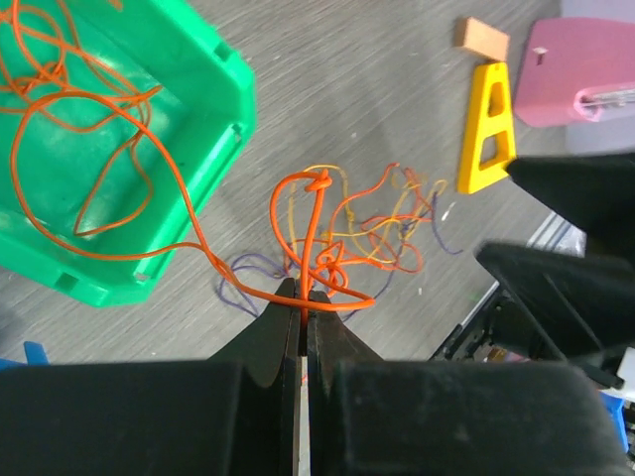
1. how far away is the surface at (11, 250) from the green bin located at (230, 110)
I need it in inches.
4.7 inches
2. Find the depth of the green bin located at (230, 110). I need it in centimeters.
22.0 centimeters
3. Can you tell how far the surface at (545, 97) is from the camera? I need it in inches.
18.5 inches
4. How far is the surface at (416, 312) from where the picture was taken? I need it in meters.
0.464 meters
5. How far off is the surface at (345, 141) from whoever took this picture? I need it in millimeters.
342 millimeters
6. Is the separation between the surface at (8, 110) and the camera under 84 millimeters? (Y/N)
N
